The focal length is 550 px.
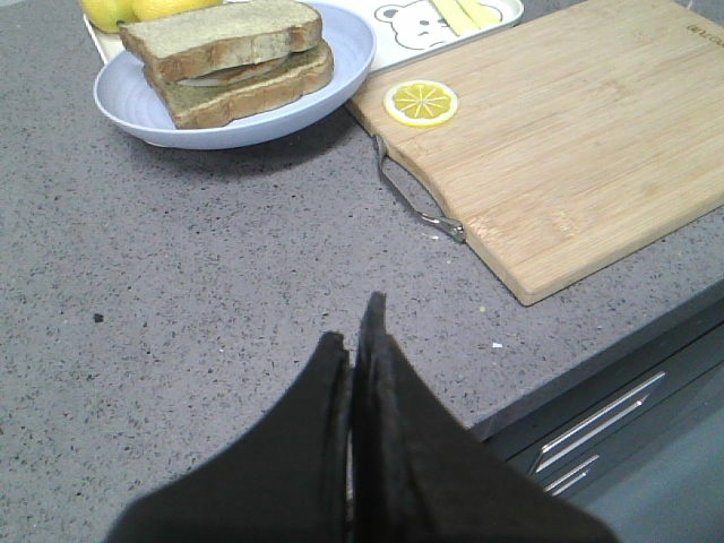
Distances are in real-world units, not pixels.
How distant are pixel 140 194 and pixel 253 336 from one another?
15.9cm

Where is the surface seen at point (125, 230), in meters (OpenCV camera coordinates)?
(-0.166, -0.011, 0.389)

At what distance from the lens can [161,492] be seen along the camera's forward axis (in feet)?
0.200

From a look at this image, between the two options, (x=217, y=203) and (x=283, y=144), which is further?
(x=283, y=144)

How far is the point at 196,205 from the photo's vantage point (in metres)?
0.402

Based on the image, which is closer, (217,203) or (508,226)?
(508,226)

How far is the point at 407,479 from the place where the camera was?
0.068 m

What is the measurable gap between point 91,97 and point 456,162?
331 millimetres

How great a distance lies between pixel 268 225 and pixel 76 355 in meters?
0.141

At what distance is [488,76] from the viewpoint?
0.460m

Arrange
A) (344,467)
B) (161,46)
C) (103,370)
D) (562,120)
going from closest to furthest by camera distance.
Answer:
(344,467) < (103,370) < (161,46) < (562,120)

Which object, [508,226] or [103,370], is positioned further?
[508,226]

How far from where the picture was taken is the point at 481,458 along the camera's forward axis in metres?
0.073

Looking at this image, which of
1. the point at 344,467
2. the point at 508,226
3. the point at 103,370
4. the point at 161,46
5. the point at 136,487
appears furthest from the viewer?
the point at 161,46

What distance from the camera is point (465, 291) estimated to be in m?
0.343

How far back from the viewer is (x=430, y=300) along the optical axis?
34.0 centimetres

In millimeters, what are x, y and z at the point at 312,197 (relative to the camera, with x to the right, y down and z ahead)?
(-36, -36, 402)

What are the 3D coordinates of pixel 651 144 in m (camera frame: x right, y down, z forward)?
(0.205, -0.073, 0.397)

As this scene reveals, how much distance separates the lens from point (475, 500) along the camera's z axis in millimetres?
62

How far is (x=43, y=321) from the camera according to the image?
342mm

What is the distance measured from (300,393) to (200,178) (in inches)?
13.94

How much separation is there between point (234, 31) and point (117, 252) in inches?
6.93

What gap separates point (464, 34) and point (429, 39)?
0.107 feet
